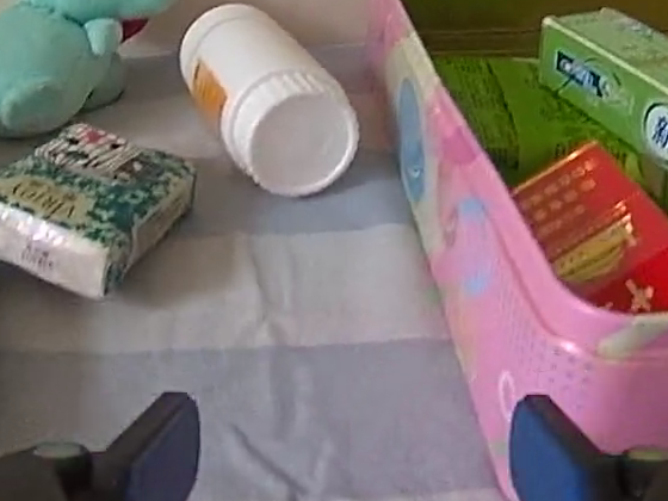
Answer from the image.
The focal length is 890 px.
**Leave the leftmost of the two items and take the other. Which one gets taken, the teal plush toy or the red packet located at (608,242)?**
the red packet

**If a strip of tape covers one side edge of the picture far enough to hide the teal plush toy but not the red packet located at (608,242), which edge is it on: right or left?**
left

**In top-left-origin pixel coordinates, is the y of the teal plush toy minus the y of the red packet located at (608,242) negative or positive?**
negative

